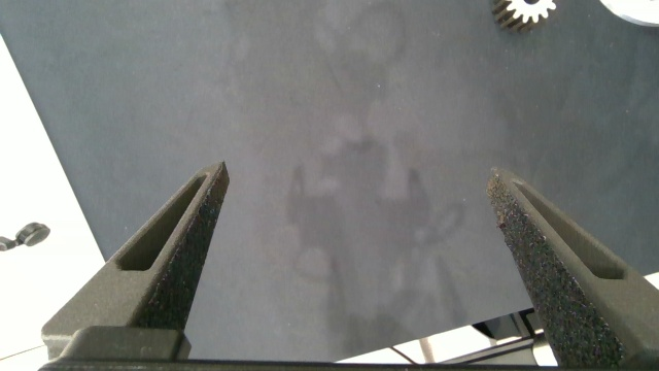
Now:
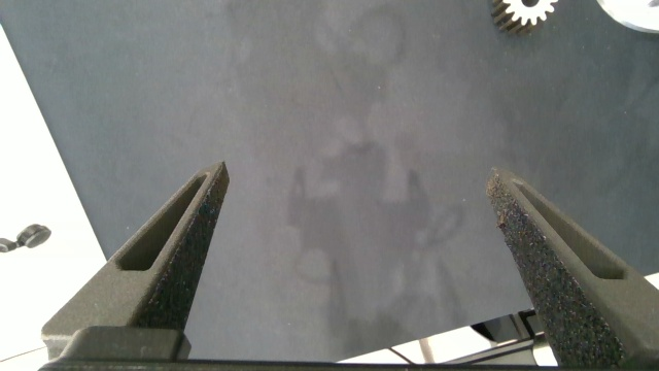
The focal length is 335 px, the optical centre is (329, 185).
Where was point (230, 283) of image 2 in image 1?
[229, 283]
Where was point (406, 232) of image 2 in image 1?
[405, 231]
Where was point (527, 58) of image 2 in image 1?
[528, 55]
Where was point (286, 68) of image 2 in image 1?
[285, 66]
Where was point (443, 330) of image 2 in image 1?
[443, 329]
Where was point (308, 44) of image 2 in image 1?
[307, 42]
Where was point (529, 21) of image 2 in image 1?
[531, 18]
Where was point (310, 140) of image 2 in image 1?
[309, 139]
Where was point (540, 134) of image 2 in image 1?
[540, 133]
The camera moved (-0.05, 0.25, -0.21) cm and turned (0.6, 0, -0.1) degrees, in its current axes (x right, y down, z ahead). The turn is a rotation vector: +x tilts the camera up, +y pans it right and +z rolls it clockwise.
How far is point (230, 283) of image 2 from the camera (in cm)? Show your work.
Same point in image 1: (229, 283)
Lens distortion: small
Without the rotation = (229, 283) rotated by (-0.6, 0, 0.1) degrees = (229, 287)
Parallax in y = 287 - 283 = 4 px, too small to triangulate
Depth by eye: about 33.9 cm
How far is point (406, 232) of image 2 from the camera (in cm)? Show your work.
Same point in image 1: (405, 231)
Lens distortion: small
Without the rotation = (405, 231) rotated by (-0.6, 0, 0.1) degrees = (405, 235)
Parallax in y = 235 - 232 = 3 px, too small to triangulate
Depth by eye: about 32.3 cm
